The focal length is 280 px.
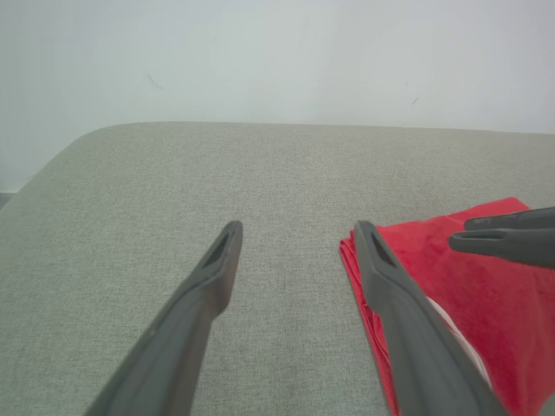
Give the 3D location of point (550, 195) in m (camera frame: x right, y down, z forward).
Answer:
(0.343, -0.015, 0.324)

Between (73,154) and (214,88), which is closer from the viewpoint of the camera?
(73,154)

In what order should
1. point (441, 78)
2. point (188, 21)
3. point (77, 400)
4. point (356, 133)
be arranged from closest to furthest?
point (77, 400) < point (356, 133) < point (188, 21) < point (441, 78)

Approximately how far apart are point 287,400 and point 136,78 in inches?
25.48

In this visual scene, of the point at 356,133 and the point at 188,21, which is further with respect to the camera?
the point at 188,21

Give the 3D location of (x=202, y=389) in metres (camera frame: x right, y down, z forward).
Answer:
(-0.050, 0.121, 0.192)

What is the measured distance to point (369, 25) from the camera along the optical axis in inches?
20.75

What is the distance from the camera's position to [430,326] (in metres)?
0.06

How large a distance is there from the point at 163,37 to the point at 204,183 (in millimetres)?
395

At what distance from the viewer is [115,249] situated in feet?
0.87

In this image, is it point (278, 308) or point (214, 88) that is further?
point (214, 88)

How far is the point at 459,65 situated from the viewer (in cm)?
57.4

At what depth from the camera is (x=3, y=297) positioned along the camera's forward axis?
9.26 inches

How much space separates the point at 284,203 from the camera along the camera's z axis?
0.30m

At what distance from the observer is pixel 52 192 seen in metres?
0.34

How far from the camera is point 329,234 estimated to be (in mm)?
272

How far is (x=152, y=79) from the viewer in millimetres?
595

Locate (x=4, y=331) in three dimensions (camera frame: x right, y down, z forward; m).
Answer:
(-0.206, 0.094, 0.214)

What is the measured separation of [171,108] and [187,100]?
0.139 ft

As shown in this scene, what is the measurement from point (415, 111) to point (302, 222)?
1.738ft

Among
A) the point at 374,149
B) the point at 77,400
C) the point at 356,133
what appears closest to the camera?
the point at 77,400

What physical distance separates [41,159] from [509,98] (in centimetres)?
116.0
